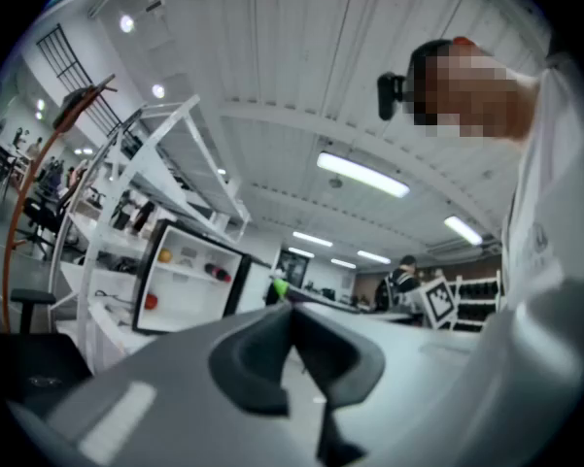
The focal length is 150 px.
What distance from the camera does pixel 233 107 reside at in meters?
1.358

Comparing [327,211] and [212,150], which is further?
[212,150]

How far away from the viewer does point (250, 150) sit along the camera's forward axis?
2.194 meters

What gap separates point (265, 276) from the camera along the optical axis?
1.005 metres

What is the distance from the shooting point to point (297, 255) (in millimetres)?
6429

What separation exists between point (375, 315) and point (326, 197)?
113.96 inches

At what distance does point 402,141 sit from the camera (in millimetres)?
1273

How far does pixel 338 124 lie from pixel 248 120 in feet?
3.908

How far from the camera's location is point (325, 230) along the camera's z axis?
14.735 ft

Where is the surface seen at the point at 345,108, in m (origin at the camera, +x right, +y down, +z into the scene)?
(0.555, -1.297, 1.186)

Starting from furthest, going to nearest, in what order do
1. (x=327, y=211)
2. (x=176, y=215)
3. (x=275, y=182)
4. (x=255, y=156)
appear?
1. (x=327, y=211)
2. (x=275, y=182)
3. (x=255, y=156)
4. (x=176, y=215)

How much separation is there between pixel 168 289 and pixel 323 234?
4580 mm

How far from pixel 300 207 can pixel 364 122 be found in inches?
93.66

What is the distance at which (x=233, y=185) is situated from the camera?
2.554 m

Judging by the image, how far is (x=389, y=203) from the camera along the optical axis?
93.94 inches

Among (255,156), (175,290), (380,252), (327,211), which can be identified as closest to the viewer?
(175,290)

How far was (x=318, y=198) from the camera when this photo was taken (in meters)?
3.022

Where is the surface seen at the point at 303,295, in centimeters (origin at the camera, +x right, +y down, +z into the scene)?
(1.9, 10.2, 22.8)

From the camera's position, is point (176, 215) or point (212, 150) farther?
point (212, 150)

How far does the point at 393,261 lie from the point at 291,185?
5.264 metres

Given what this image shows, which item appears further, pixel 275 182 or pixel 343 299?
pixel 343 299

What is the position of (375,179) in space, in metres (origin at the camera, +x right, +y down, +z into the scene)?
(0.998, -0.649, 1.551)

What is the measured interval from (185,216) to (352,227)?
3.629m
